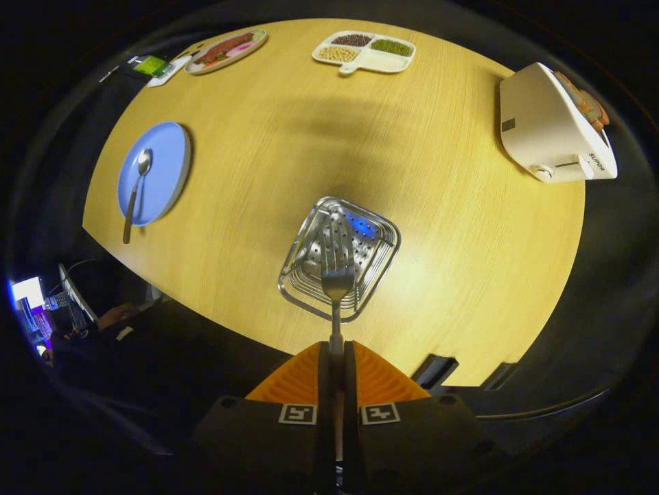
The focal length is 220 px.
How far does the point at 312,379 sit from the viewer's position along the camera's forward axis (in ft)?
0.292

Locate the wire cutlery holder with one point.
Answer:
[364,251]

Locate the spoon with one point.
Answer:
(136, 192)

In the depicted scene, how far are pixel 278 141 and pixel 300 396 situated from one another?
0.317 m

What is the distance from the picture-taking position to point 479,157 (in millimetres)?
232

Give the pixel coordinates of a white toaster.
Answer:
[553, 130]

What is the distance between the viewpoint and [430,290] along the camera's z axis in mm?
269

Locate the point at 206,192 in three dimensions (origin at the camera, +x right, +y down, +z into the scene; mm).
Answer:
(-189, -98, 299)

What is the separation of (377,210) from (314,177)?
0.093 metres

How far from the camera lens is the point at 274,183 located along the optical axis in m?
0.283

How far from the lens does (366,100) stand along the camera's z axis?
9.66 inches

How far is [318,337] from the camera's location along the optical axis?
30.0 centimetres

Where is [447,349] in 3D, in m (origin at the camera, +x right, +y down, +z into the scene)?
(0.179, 0.178, 0.277)

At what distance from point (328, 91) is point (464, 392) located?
63.9cm

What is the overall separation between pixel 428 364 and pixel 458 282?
0.150 meters

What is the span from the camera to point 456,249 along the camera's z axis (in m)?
0.256

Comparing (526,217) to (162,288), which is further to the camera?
(162,288)

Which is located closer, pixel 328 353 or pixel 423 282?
pixel 328 353

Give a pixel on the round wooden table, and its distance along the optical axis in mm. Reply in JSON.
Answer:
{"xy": [444, 226], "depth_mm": 255}

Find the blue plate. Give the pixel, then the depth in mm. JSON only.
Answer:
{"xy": [166, 161], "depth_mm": 293}

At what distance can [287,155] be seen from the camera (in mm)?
275

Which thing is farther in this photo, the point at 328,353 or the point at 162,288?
the point at 162,288
